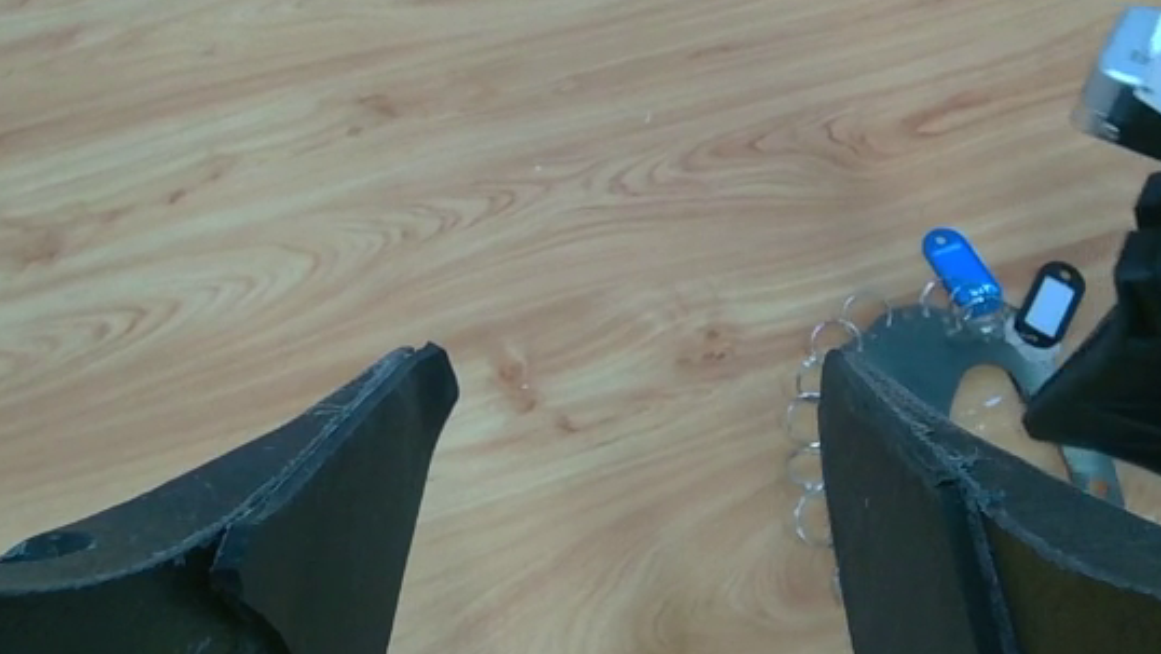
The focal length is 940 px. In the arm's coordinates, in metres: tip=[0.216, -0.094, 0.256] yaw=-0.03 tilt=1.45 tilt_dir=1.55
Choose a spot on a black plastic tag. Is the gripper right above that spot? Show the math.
Black plastic tag: pixel (1056, 292)
Spot straight below the gripper: (663, 644)
Error right in the picture ≈ 0.183 m
Error up in the picture ≈ 0.151 m
Picture right, in the arm's axes = (cos(yaw), sin(yaw)) = (cos(-0.03), sin(-0.03)) = (1.000, -0.030)
Picture up, in the arm's axes = (-sin(yaw), cos(yaw)) = (0.030, 1.000)
Move = error right · picture right + error up · picture up = 0.183 · (1.000, -0.030) + 0.151 · (0.030, 1.000) = (0.188, 0.146) m
Target = tip + move = (0.216, -0.094) + (0.188, 0.146) = (0.404, 0.052) m
Distance to move = √(0.188² + 0.146²) = 0.238 m
Lined up (within 0.02 m)? 0.238 ≥ 0.02, so no
